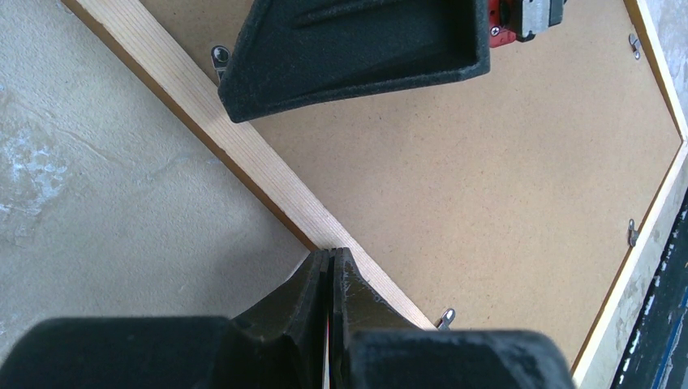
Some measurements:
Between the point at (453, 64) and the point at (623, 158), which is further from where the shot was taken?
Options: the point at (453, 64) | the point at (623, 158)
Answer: the point at (623, 158)
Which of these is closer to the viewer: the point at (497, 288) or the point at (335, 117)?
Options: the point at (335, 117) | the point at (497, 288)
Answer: the point at (335, 117)
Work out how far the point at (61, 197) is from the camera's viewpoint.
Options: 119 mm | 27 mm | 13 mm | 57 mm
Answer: 119 mm
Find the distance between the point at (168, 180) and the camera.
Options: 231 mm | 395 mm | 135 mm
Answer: 135 mm
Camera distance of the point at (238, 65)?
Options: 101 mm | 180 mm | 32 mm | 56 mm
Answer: 101 mm
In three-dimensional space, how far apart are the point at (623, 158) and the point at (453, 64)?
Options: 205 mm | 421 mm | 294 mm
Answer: 294 mm
